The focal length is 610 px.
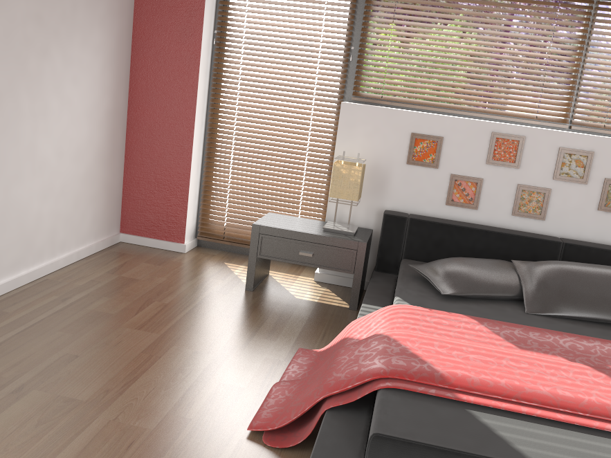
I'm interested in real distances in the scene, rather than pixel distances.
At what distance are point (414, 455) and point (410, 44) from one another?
2935mm

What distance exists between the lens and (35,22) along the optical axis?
10.4ft

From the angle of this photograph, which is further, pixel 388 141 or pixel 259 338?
pixel 388 141

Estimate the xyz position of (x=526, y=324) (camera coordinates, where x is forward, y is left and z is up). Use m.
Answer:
(2.89, -1.04, -0.45)

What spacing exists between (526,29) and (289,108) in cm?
164

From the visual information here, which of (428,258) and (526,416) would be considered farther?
(428,258)

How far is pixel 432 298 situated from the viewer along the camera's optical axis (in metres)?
3.10

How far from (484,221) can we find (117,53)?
2.62m

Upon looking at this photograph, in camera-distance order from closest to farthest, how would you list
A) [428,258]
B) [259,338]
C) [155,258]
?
[259,338], [428,258], [155,258]

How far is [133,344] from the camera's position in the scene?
9.45 feet

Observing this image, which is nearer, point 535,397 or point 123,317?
point 535,397

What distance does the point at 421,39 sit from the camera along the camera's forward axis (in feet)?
13.3

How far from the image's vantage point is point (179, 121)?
4232 millimetres

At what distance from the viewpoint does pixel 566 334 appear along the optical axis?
2704 millimetres

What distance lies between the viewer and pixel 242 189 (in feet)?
14.5

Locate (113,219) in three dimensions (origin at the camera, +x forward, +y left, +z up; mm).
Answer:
(4354, 1359, 67)

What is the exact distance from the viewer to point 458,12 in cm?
390

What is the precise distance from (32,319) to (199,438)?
4.17 feet

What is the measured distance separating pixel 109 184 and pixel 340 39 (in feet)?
6.07

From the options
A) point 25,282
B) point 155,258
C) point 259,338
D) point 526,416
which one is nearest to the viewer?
point 526,416

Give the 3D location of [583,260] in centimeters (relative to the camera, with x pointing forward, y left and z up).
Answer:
(361, -165, -19)

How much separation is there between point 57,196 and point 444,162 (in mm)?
2357

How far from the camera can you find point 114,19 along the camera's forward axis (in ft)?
12.9
